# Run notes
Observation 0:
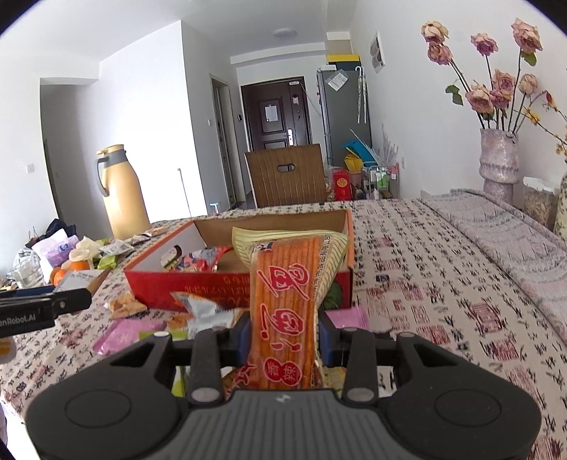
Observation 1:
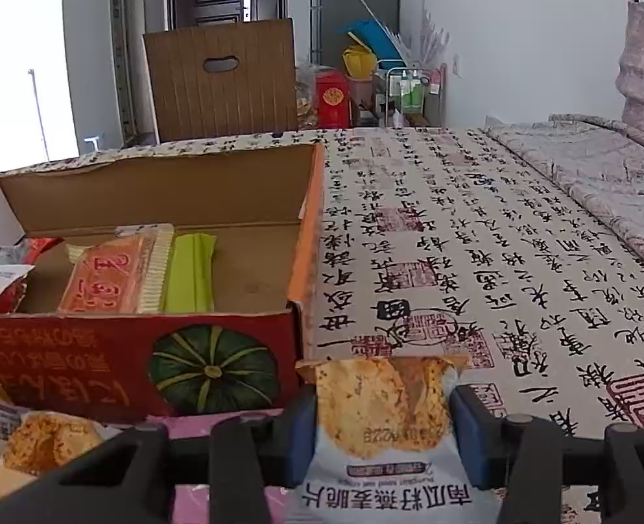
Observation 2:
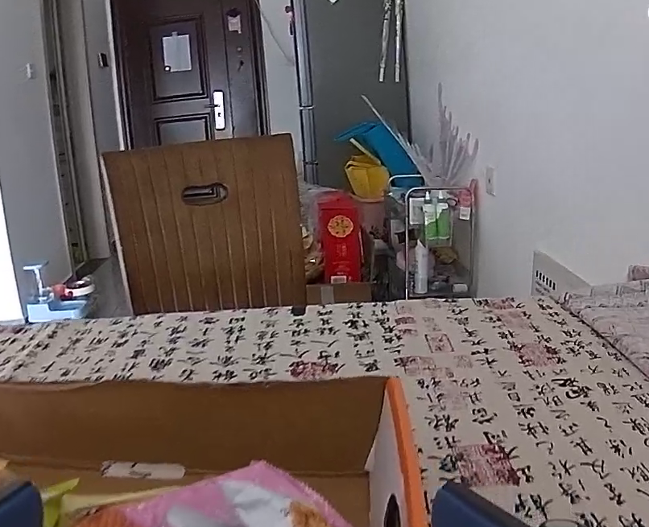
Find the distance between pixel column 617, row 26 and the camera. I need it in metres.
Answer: The depth is 1.001 metres.
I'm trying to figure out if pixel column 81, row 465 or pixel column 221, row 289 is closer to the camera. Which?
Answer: Pixel column 81, row 465 is closer.
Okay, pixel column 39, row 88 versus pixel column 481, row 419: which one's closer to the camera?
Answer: I'd say pixel column 481, row 419.
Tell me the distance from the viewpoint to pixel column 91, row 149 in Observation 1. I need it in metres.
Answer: Around 2.730 metres.
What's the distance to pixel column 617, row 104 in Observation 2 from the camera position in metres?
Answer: It's about 1.055 metres away.
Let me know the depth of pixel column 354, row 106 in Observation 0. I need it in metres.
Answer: Close to 2.646 metres.
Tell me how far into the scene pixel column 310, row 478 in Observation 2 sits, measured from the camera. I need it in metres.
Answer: It's 0.352 metres away.
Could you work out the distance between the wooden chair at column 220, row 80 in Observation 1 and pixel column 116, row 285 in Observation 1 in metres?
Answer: Just about 0.987 metres.
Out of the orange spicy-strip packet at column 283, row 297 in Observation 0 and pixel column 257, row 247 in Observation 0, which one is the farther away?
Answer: That would be pixel column 257, row 247 in Observation 0.
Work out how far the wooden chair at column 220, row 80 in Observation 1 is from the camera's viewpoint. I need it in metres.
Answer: About 1.144 metres from the camera.
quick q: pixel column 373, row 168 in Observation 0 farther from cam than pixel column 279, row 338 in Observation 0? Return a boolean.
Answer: true
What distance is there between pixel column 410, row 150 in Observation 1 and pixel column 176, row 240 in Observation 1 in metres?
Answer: I'd say 0.355 metres.
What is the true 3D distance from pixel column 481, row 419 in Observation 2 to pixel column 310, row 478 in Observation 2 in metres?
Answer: Estimated: 0.143 metres.
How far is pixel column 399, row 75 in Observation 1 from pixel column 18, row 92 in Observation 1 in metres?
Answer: Estimated: 2.202 metres.
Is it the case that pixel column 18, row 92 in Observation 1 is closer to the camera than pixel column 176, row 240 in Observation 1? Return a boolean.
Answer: false
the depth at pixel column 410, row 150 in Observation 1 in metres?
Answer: Looks like 0.590 metres.
